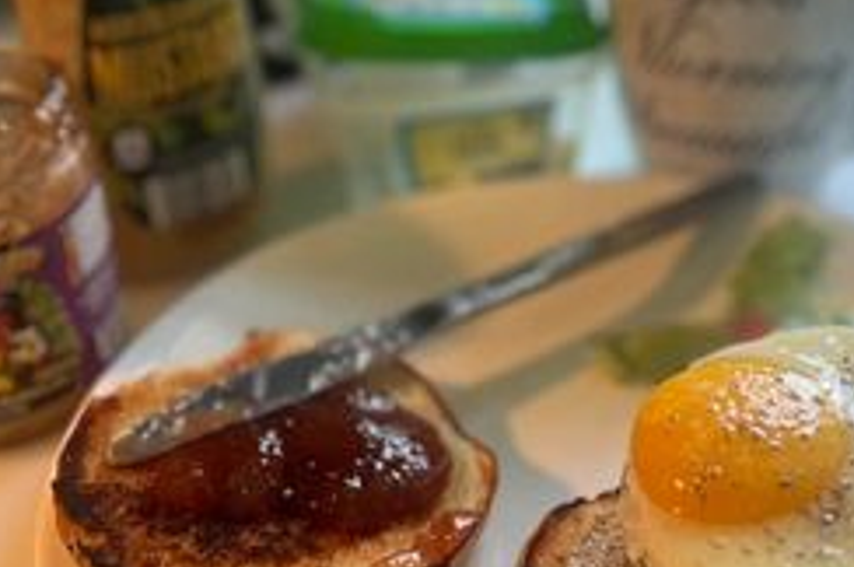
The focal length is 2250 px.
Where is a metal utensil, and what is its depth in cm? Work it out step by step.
Location: (411, 323)
Edge pixels: (110, 456), (754, 183)
Size in pixels = √((754 − 110)² + (456 − 183)²) = 699 px
Actual size ≈ 17.2 cm
Distance from the camera = focal length × actual size ÷ size in pixels = 2250 × 17.2 ÷ 699 = 55.4 cm
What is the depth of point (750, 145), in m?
0.64
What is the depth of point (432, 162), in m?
0.67
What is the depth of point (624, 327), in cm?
60.6
